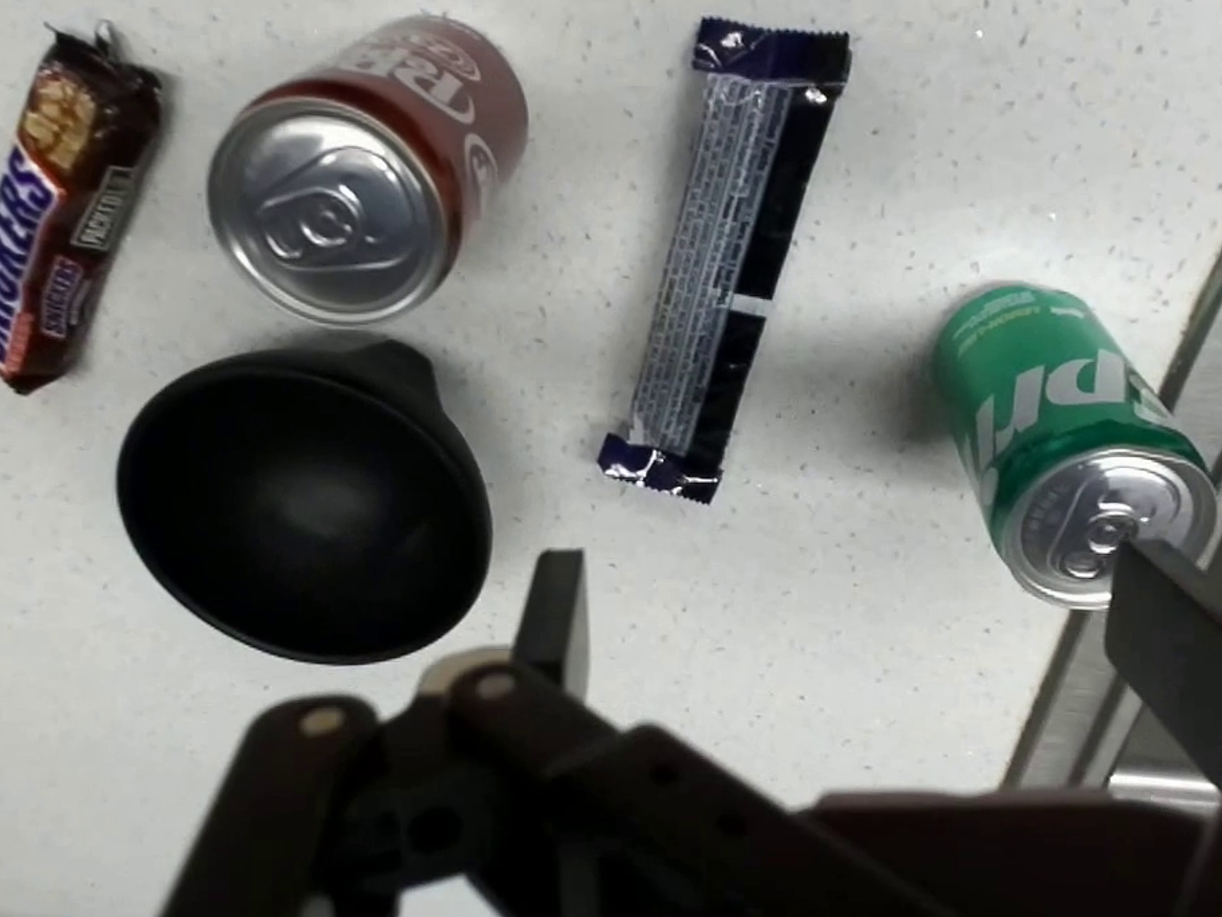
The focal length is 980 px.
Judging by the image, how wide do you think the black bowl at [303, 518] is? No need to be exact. 12 centimeters.
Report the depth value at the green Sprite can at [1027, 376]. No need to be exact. 28 centimeters.
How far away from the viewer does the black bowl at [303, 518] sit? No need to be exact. 36 centimeters.
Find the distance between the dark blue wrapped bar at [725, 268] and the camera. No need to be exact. 31 centimeters.
